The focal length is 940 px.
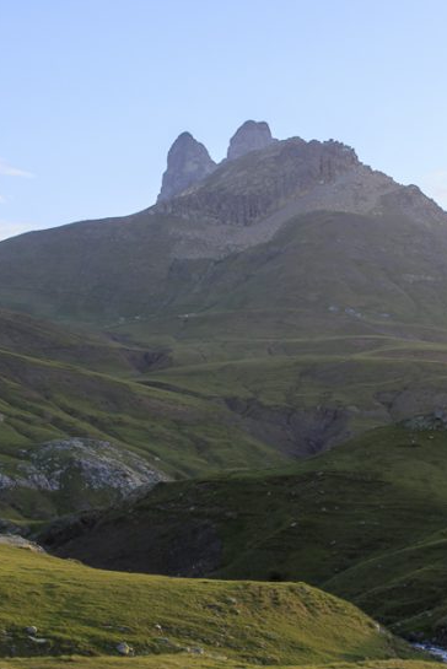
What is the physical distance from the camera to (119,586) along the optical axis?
2577 inches

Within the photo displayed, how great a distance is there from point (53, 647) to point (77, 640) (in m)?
1.80

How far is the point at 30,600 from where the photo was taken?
5822 cm

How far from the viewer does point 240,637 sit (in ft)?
199

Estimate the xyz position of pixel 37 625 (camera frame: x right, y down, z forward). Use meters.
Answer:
(-10.84, 17.02, 54.17)

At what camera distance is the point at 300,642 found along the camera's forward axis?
2463 inches

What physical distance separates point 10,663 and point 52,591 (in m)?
16.8

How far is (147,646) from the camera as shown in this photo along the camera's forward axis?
54.9 meters

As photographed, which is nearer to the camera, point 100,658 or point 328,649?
point 100,658

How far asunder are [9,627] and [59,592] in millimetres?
8412

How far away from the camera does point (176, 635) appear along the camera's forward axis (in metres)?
58.4

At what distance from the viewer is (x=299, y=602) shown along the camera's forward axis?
69.9m

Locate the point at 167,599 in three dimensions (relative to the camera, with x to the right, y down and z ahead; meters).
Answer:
(-3.85, 18.34, 63.97)

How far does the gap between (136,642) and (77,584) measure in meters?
10.9

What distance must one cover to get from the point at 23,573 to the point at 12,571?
85cm

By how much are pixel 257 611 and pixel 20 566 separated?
59.8 feet

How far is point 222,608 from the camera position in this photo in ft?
213

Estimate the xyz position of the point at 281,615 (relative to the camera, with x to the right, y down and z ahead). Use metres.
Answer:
(4.19, 20.33, 66.69)

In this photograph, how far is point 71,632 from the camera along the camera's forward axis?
5401 cm

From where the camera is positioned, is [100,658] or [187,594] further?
[187,594]

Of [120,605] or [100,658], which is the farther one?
[120,605]
